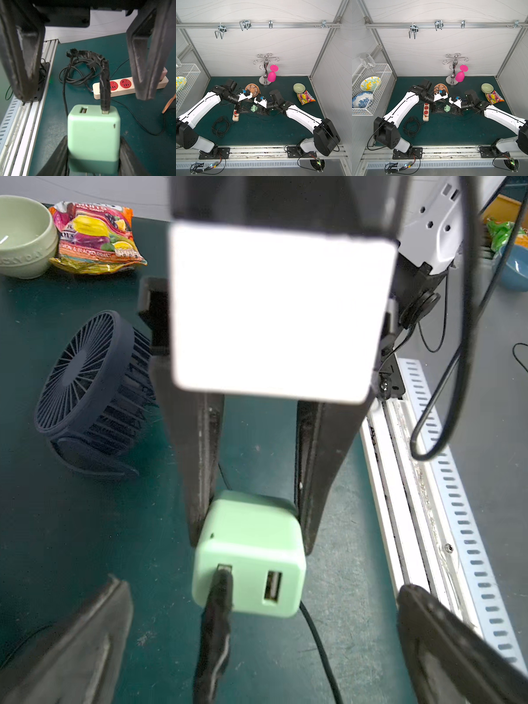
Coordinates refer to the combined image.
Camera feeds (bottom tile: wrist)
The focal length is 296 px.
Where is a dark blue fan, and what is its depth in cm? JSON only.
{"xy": [92, 390], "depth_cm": 25.1}
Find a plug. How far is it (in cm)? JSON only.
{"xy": [248, 555], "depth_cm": 10.5}
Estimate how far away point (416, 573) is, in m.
0.334
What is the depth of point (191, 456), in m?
0.116
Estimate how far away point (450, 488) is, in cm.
39.0
